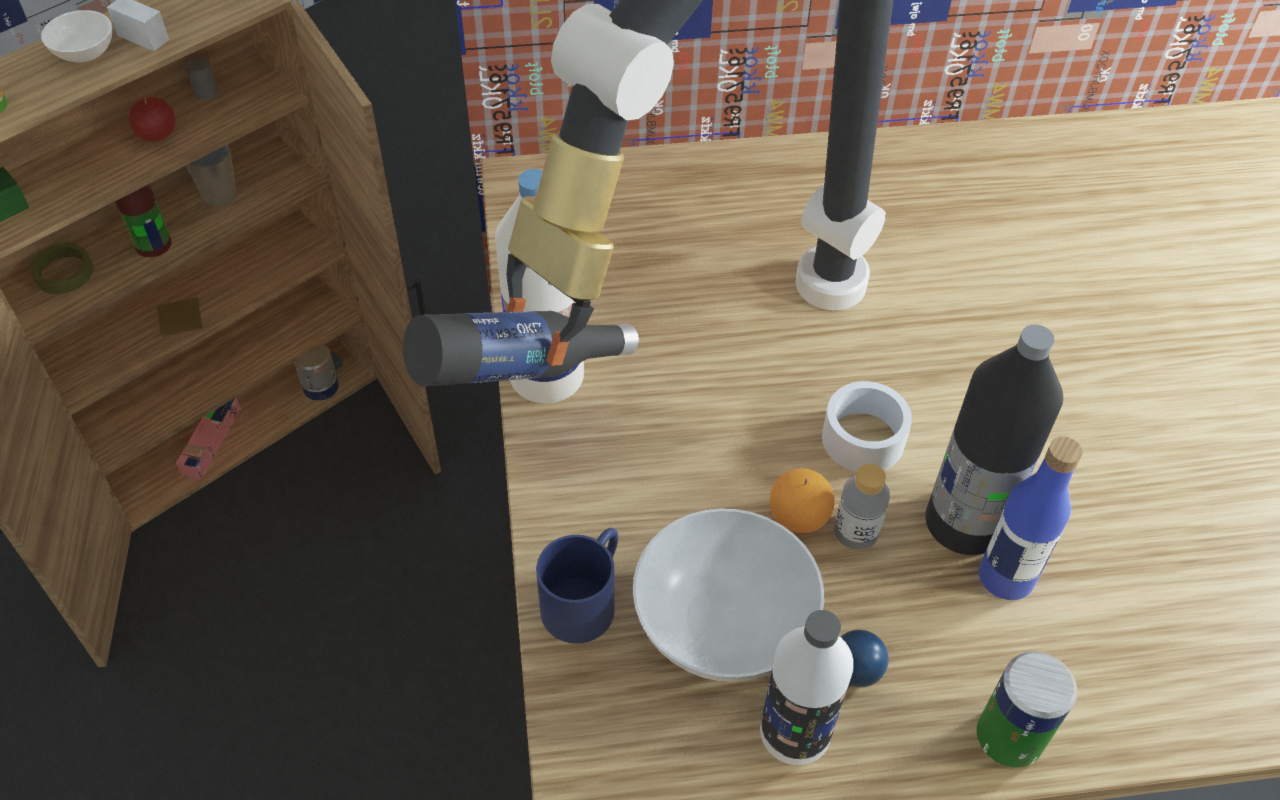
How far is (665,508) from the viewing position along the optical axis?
1.43 meters

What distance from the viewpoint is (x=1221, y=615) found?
1.36 metres

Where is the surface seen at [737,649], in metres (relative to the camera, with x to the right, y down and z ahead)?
(0.099, 0.254, 1.324)

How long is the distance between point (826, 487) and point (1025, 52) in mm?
746

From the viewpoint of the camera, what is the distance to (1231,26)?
1764mm

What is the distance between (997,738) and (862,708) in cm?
13.4

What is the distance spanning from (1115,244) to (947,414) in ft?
1.25

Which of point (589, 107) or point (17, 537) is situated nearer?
point (589, 107)

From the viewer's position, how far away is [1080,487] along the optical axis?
57.35 inches

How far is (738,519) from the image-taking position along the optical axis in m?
1.36

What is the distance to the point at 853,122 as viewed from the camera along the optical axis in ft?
4.53

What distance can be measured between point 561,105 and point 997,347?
64.6cm

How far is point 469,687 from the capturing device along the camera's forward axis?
2.32 meters

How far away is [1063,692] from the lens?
46.14 inches

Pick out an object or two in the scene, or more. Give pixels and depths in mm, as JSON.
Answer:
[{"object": "bottle", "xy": [995, 441], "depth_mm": 1244}]

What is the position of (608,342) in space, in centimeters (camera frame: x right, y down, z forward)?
(-2.9, -5.3, 120.4)

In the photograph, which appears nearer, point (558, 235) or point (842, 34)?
point (558, 235)

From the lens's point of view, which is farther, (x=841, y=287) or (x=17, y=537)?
(x=17, y=537)
